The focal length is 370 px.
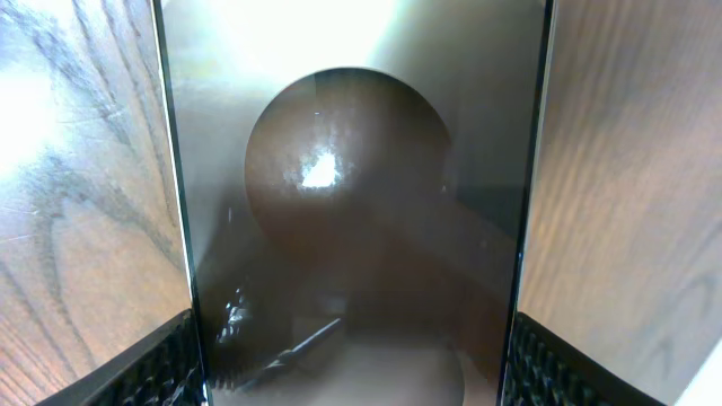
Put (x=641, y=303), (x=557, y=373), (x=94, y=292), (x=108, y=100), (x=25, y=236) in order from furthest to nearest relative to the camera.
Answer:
(x=641, y=303) → (x=94, y=292) → (x=25, y=236) → (x=108, y=100) → (x=557, y=373)

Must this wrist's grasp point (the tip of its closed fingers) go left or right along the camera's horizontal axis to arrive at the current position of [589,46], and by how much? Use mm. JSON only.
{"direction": "right", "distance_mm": 120}

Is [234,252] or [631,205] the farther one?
[631,205]

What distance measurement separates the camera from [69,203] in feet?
0.549

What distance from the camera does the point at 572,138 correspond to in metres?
0.222

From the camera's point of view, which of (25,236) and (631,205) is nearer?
(25,236)

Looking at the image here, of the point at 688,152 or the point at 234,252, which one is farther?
the point at 688,152

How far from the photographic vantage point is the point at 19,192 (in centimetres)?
15.9

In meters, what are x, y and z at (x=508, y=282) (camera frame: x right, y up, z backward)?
(0.036, -0.020, -0.092)

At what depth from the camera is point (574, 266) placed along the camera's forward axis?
293mm

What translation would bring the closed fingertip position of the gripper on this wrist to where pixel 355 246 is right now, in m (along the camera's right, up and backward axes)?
(-0.001, 0.023, 0.006)

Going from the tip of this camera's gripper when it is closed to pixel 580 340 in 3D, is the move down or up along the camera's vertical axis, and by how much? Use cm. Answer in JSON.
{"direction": "down", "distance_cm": 10.2}

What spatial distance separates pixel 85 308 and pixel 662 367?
1.983ft

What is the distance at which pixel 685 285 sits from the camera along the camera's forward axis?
1.175 ft

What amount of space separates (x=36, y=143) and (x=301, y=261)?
0.141 meters

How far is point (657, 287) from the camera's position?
0.345 meters

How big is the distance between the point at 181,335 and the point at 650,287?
0.409 meters

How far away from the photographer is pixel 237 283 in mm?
88

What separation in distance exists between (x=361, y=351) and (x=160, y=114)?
13.2cm

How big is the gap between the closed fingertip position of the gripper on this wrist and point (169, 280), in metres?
0.152

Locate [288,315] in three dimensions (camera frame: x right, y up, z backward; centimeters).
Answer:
(-1.9, -2.8, -9.1)

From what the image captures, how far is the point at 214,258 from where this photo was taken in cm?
8.7

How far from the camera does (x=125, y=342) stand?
218 mm

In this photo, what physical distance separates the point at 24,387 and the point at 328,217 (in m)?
0.256

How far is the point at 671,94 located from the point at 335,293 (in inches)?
10.01

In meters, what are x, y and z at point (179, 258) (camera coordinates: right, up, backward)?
(-0.099, -0.030, -0.197)

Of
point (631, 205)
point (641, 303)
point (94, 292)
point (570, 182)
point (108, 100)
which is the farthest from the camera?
point (641, 303)
